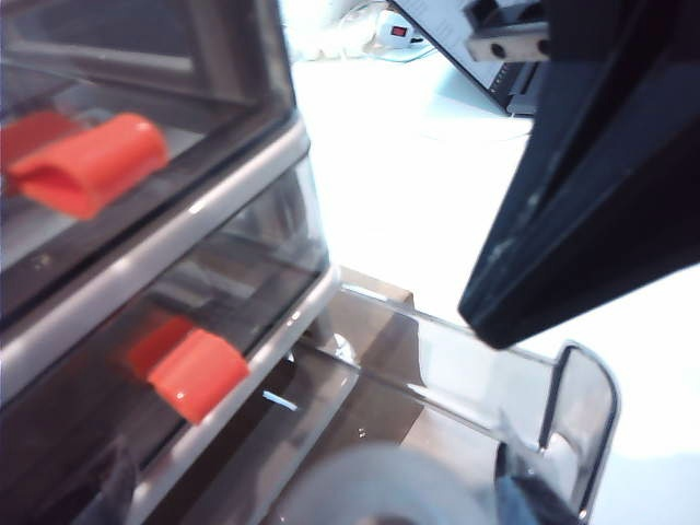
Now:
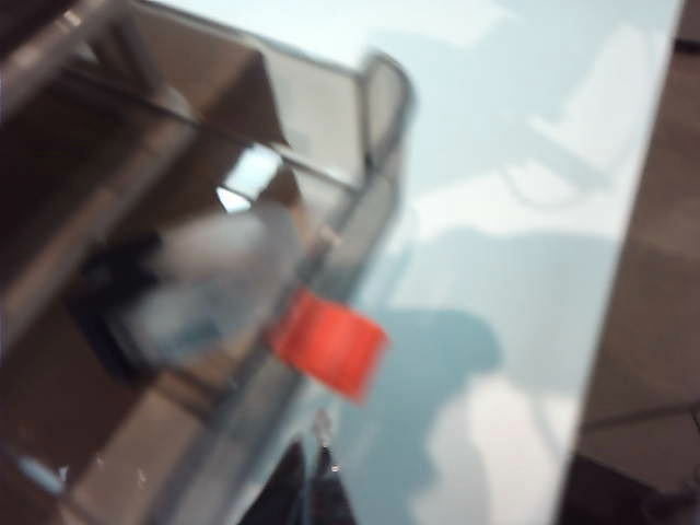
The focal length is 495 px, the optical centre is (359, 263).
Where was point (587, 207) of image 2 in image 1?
out of view
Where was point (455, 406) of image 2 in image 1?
out of view
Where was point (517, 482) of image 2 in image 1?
out of view
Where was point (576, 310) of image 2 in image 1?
out of view
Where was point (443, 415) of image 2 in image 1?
out of view
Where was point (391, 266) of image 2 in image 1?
hidden
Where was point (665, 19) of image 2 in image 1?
out of view
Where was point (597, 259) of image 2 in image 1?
out of view
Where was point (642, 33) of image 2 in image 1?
out of view
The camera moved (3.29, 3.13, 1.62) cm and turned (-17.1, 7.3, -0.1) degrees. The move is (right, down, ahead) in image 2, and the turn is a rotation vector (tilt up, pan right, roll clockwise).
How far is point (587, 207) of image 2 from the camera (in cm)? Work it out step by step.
Same point in image 1: out of view, so can't triangulate
Depth ≈ 26.5 cm
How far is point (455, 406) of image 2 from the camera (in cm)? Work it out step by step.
Same point in image 1: out of view, so can't triangulate
Depth ≈ 21.5 cm
